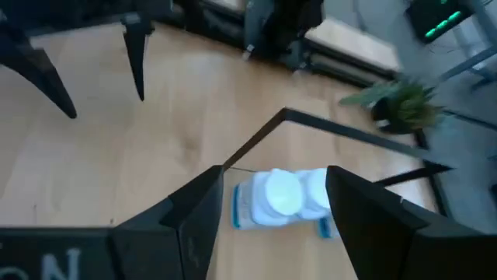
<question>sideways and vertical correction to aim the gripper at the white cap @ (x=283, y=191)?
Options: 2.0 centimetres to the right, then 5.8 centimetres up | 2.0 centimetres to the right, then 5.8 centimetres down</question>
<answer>2.0 centimetres to the right, then 5.8 centimetres down</answer>
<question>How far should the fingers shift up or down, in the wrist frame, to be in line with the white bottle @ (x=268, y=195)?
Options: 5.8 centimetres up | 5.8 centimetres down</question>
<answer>5.8 centimetres down</answer>
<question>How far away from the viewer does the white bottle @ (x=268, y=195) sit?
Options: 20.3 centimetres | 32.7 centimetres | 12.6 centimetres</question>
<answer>20.3 centimetres</answer>
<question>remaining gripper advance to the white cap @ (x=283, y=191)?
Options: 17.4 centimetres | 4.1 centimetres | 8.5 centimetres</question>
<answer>8.5 centimetres</answer>
